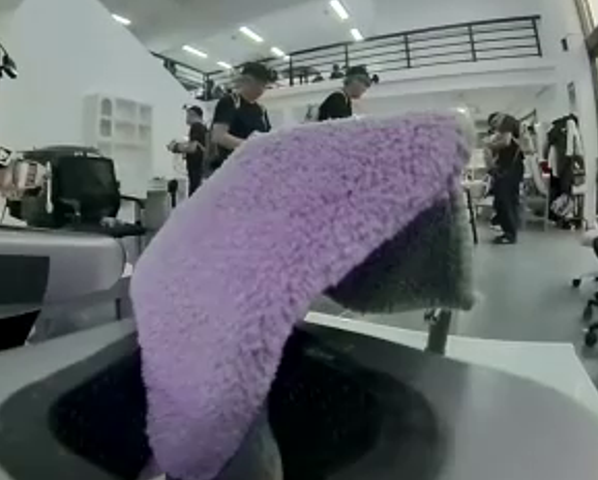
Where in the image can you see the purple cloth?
(263,249)

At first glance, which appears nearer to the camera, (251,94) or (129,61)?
(251,94)

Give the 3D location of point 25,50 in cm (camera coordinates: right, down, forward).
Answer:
(-272.2, -181.1, 195.2)

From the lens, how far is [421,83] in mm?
5210

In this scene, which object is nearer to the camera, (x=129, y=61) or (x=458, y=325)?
(x=458, y=325)

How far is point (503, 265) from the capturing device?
2.74 meters

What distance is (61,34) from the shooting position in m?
2.31

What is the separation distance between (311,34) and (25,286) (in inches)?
286.41

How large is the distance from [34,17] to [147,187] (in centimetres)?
265.7

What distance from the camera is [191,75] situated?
612.0 cm

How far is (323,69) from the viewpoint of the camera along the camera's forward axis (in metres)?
5.98

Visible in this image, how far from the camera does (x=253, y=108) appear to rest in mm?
1932

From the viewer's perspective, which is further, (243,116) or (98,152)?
(98,152)

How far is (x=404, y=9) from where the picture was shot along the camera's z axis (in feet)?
16.21

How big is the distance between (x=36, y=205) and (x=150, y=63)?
3.14m

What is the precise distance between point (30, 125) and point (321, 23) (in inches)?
234.03

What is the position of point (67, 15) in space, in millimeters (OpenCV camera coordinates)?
(-2645, -2548, 2321)

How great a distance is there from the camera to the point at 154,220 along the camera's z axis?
4.03 m
